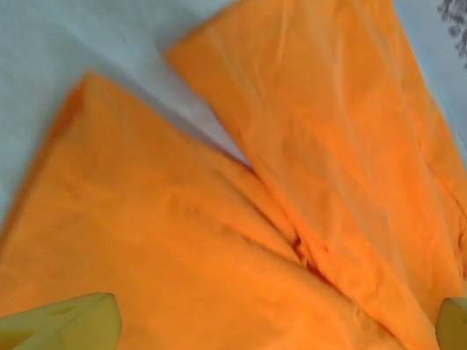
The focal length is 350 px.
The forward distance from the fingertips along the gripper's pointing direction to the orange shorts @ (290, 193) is 6.3 inches.
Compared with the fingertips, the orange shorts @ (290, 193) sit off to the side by 0.4 inches to the right.
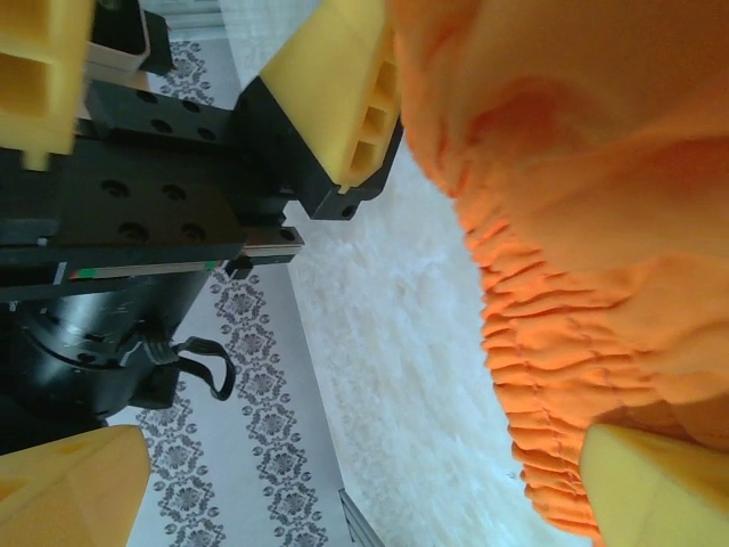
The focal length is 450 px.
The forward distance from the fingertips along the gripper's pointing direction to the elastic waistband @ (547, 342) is 0.5 inches.
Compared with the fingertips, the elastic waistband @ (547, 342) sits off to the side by 1.5 inches to the right.
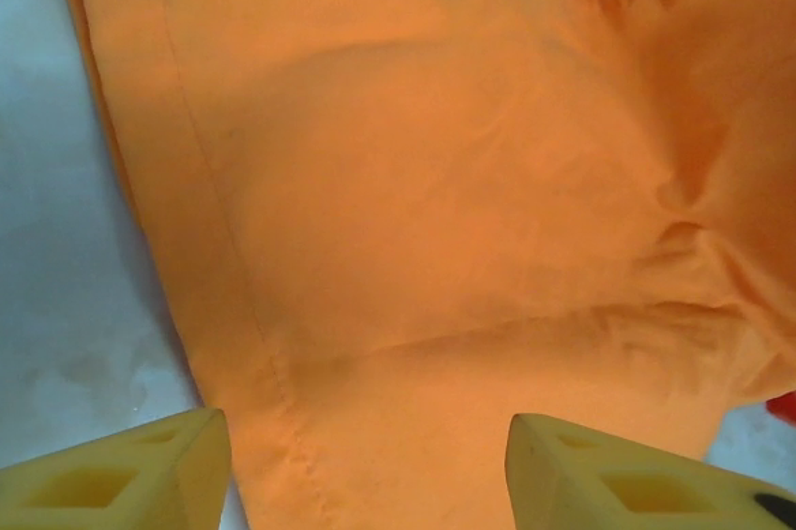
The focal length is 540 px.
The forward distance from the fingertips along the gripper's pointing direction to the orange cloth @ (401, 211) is 4.0 inches.
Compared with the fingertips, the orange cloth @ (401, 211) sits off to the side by 0.4 inches to the right.
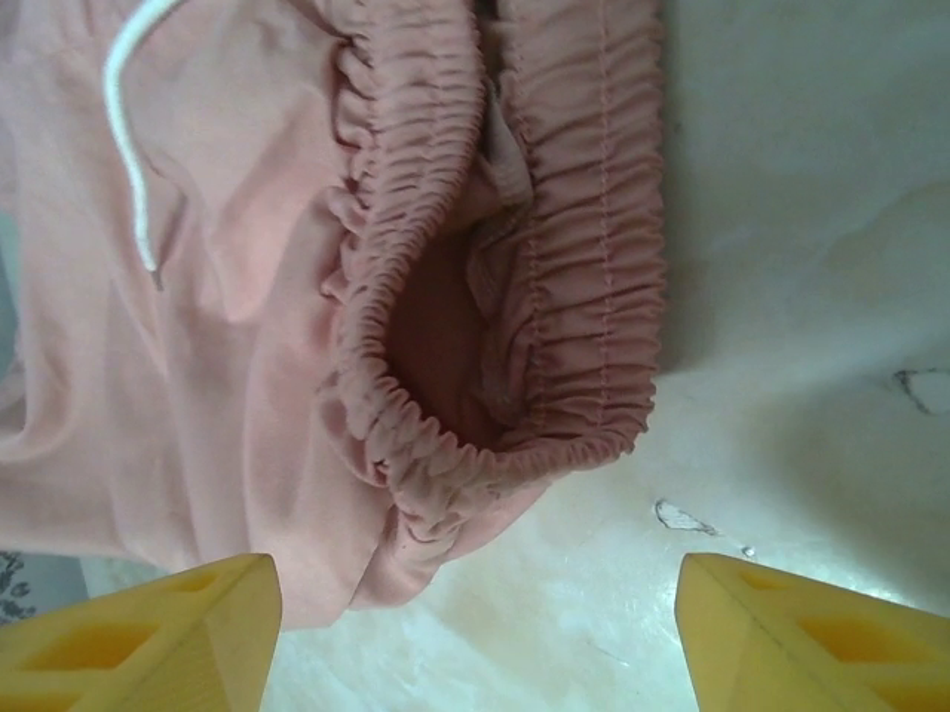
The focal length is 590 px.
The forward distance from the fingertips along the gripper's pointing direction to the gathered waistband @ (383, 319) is 1.1 inches.
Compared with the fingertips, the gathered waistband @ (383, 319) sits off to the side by 0.7 inches to the left.
